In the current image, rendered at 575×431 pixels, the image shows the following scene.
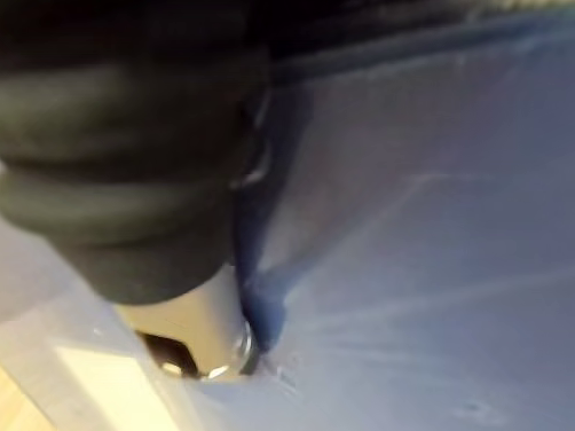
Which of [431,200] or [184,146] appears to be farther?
[431,200]

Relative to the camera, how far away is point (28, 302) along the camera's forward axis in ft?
0.48

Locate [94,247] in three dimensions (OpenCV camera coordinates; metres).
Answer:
(-0.039, 0.007, 0.072)

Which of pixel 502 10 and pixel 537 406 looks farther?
pixel 537 406

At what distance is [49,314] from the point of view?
0.14m

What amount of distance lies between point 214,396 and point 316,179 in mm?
87

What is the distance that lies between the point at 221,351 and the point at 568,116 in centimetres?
9.4

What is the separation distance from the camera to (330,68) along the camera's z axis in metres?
0.08

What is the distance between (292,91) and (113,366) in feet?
0.41

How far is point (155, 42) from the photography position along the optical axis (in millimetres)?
52

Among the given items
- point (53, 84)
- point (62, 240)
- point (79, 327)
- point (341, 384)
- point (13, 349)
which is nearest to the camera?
point (53, 84)

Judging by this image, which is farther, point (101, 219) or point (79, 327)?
point (79, 327)

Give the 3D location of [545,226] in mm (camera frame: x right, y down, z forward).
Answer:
(56, 2, 73)

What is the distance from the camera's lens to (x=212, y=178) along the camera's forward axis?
2.60 inches

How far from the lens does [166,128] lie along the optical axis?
5.4 centimetres

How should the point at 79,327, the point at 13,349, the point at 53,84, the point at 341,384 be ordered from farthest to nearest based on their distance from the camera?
the point at 13,349
the point at 79,327
the point at 341,384
the point at 53,84

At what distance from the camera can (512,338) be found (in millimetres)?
81

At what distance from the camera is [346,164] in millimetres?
86

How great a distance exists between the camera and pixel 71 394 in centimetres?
16.2

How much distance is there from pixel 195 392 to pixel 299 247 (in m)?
0.07

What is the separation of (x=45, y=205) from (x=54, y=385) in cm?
14.6

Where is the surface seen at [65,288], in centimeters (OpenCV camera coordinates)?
(-8.1, 2.7, 12.9)

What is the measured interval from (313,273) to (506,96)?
5.7 cm
